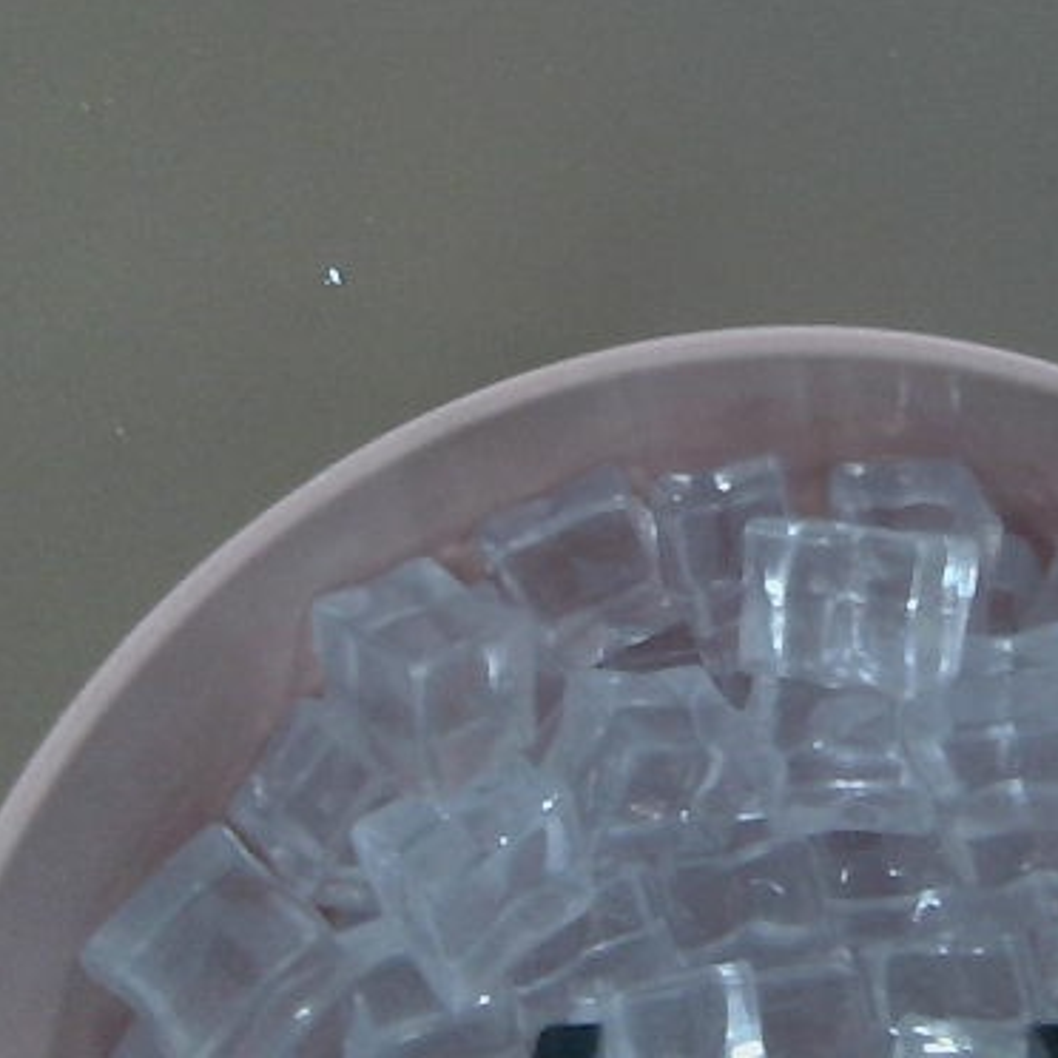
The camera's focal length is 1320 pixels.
Q: For a two-finger grasp, how wide is the ice seen at column 846, row 604? Give it in m. Just the number.
A: 0.029
